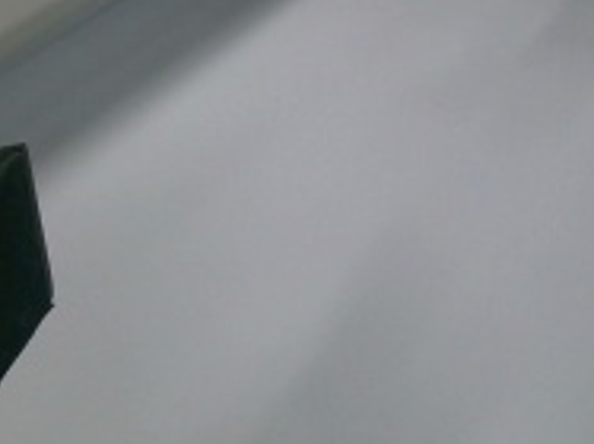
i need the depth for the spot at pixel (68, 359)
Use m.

~0.174 metres.

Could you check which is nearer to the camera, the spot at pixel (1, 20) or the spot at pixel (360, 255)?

The spot at pixel (360, 255).

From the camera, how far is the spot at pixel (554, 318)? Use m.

~0.184 metres.

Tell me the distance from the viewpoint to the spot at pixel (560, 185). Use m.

~0.211 metres.

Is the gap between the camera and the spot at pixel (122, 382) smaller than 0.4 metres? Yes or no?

Yes.

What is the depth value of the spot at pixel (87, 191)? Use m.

~0.204 metres.

